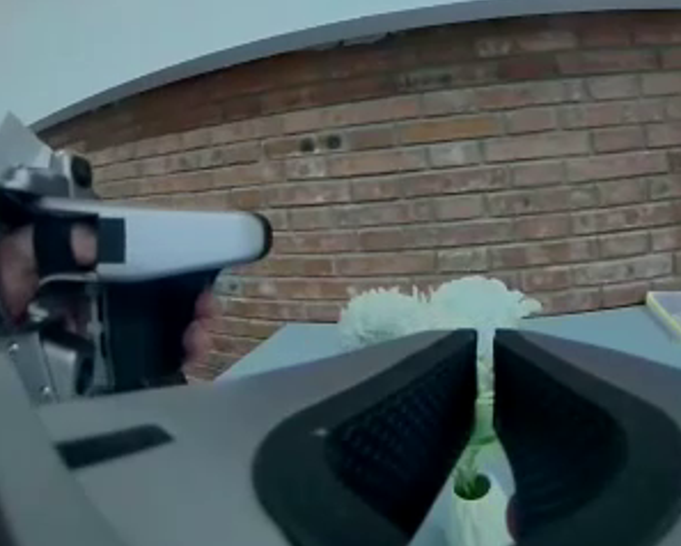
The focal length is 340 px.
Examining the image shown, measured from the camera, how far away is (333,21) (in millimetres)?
584

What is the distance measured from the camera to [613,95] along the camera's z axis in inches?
19.14

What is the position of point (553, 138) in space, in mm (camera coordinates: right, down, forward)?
(425, -262, 576)

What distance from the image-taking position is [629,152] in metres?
0.509

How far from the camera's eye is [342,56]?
0.730m

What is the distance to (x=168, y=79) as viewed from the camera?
0.900m

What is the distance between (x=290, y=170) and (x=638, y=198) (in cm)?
82.3

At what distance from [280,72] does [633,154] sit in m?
0.870

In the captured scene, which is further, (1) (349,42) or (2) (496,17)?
(1) (349,42)

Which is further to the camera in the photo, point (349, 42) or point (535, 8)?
point (349, 42)

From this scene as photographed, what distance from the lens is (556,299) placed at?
67.7 cm

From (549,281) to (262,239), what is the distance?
27.03 inches

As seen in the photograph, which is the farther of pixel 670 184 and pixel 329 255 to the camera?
pixel 329 255

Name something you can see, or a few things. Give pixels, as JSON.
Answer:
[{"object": "white heads", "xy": [432, 313]}, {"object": "vase", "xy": [471, 519]}]

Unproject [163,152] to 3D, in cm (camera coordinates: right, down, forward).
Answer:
(-56.1, -32.8, 106.6)

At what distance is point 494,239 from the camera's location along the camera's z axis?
699 millimetres

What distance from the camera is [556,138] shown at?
0.573m

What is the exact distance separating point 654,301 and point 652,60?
1.776ft
